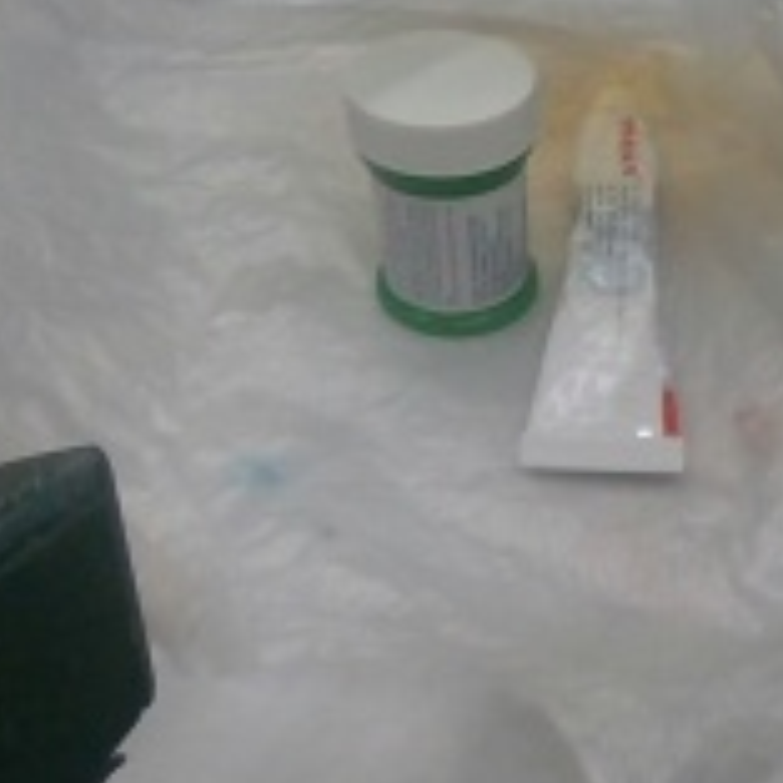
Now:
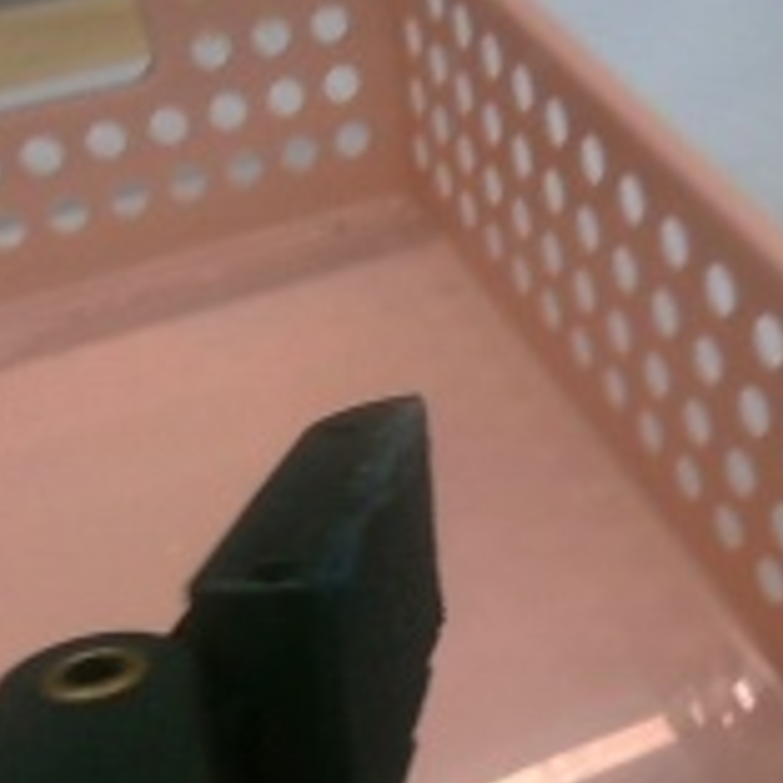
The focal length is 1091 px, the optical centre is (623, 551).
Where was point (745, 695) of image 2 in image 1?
out of view
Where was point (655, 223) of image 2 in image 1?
out of view
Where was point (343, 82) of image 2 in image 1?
out of view
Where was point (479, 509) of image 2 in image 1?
out of view
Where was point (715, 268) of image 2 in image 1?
out of view
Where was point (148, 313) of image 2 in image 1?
out of view
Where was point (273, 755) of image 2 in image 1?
on the gripper
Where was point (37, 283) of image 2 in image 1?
out of view
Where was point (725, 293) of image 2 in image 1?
out of view
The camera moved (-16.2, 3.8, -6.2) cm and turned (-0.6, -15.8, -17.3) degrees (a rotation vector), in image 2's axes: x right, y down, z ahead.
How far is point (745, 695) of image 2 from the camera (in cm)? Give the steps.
Match in image 1: out of view, so can't triangulate
Estimated depth ≈ 21.4 cm
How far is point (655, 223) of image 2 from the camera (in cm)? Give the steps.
Match in image 1: out of view, so can't triangulate
Estimated depth ≈ 19.8 cm
